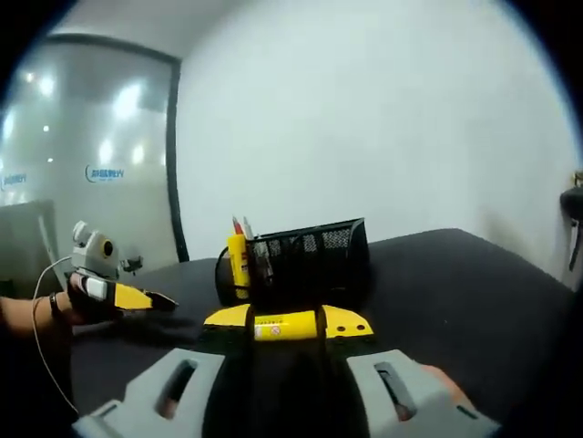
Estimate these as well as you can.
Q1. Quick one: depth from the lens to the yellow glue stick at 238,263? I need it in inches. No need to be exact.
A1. about 12 inches

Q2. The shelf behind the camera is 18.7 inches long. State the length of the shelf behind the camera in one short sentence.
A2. The shelf behind the camera is 18.7 inches long.

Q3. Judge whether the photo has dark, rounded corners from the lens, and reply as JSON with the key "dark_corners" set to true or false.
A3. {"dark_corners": true}

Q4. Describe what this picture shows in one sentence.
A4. A gripper with yellow-tipped jaws holds a yellow cylinder in front of a black mesh pen holder on a dark table, with a white wall behind and another gripper at the left.

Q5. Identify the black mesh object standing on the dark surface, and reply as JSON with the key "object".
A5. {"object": "pen holder"}

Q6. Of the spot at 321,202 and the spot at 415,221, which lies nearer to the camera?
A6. the spot at 415,221

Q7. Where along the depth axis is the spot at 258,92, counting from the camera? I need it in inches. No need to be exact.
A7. about 28 inches

